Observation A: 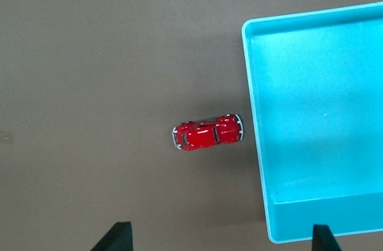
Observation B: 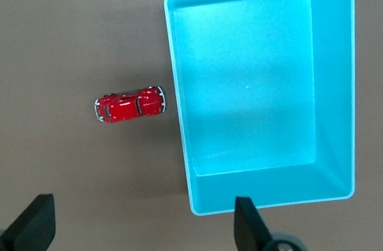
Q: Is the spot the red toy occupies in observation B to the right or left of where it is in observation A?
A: left
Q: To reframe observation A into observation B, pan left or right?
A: right
